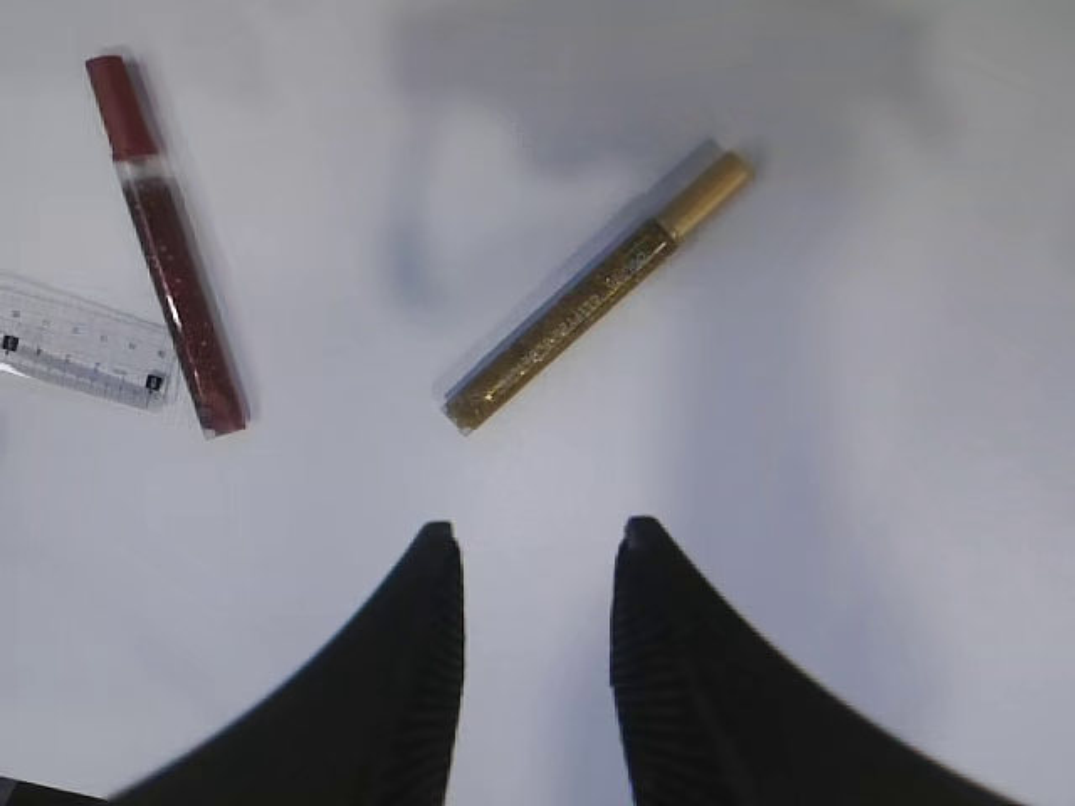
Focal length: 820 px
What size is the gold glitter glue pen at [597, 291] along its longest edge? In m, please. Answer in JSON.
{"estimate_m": 0.131}
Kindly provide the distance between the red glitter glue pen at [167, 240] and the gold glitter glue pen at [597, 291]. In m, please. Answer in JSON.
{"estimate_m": 0.147}
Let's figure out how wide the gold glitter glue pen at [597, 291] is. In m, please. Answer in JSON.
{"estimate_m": 0.014}
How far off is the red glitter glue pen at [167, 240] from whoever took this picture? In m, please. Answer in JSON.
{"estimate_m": 0.283}
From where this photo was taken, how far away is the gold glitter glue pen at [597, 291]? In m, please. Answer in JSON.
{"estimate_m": 0.276}
